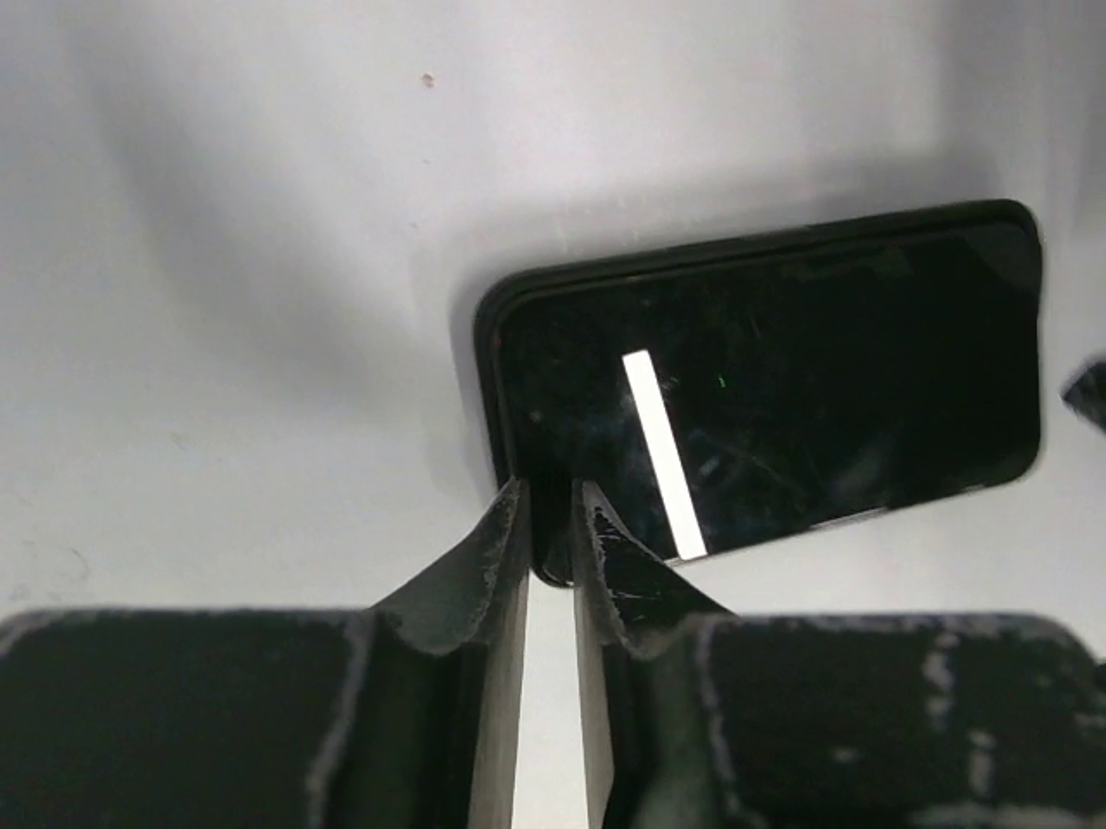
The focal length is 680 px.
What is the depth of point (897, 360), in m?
0.175
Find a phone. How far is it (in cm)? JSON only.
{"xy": [754, 389], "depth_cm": 16.8}
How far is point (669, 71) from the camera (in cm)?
15.4
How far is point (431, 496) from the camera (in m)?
0.167
